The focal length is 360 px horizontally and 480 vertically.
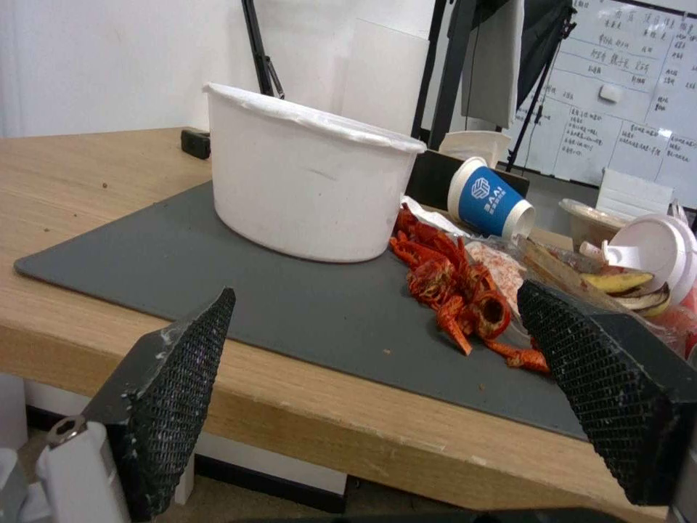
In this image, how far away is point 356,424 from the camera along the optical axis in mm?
166

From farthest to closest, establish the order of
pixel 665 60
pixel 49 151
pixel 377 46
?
pixel 665 60, pixel 377 46, pixel 49 151

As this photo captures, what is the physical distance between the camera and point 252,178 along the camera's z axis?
28.9 centimetres

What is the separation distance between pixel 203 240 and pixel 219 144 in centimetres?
6.4

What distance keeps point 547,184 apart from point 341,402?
309.7 cm

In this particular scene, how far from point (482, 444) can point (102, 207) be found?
1.135ft

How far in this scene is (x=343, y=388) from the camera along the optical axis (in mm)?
187

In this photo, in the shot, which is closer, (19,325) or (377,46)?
(19,325)

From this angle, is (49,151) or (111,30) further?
(111,30)

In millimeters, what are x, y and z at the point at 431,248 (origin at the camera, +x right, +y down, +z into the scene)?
(92, -15, 383)

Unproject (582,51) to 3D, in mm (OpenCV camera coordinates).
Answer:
(1504, -1033, 2222)

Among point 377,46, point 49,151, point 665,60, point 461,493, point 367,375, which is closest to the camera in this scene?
point 461,493

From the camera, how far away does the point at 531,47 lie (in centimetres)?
134.5

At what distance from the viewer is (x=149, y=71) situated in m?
0.800

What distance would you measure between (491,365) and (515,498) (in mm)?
80

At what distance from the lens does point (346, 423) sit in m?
0.166

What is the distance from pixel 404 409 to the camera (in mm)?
182

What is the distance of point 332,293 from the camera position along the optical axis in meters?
0.274

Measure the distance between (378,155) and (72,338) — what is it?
0.214m

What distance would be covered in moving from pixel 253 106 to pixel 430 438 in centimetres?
20.6

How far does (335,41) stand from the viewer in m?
0.727

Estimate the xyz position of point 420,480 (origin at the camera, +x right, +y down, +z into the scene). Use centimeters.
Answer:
(3.5, 7.6, 16.7)
